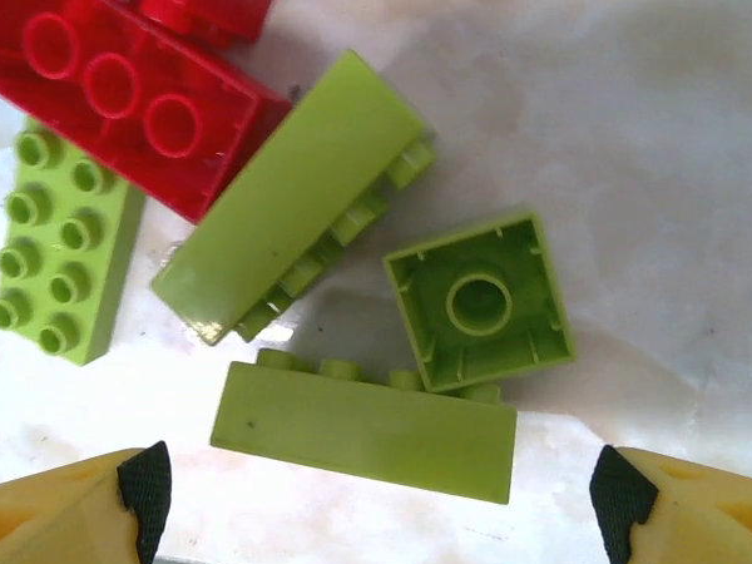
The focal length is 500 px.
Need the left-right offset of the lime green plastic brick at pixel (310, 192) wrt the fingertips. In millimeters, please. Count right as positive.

-13

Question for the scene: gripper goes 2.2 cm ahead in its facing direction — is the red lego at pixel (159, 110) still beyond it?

Yes

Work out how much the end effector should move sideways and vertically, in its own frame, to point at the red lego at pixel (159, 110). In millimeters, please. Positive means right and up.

-47, 60

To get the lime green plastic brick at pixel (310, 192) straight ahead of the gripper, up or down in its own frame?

up

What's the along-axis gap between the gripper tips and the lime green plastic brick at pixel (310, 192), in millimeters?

22

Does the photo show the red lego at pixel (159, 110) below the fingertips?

No

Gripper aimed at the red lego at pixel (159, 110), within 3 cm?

No

